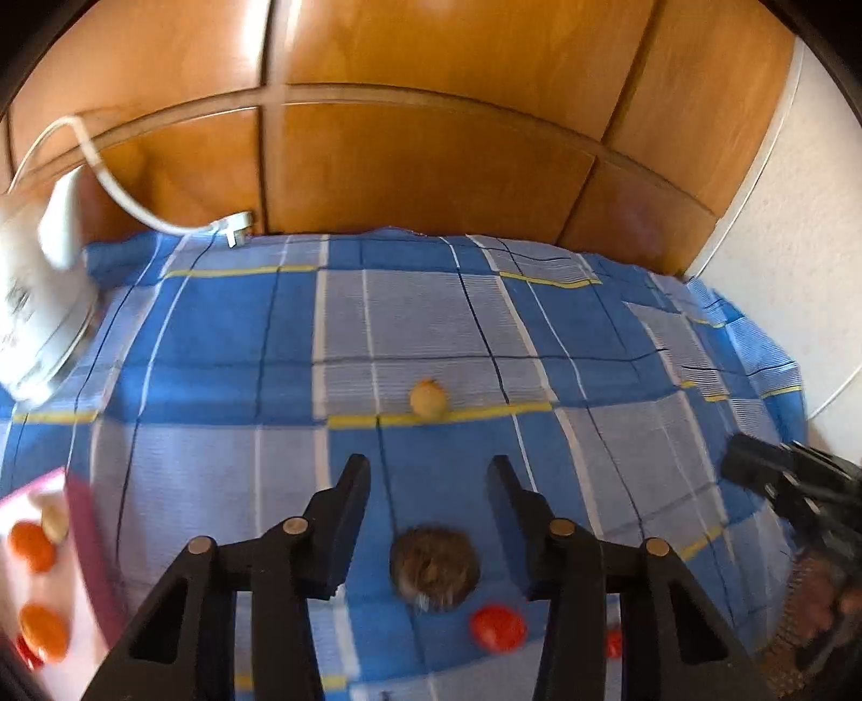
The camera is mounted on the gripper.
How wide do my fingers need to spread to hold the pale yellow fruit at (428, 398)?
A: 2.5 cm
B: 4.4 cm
A
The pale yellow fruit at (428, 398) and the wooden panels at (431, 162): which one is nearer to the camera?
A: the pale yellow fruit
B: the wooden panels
A
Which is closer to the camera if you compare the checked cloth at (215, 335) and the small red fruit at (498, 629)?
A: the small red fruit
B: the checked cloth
A
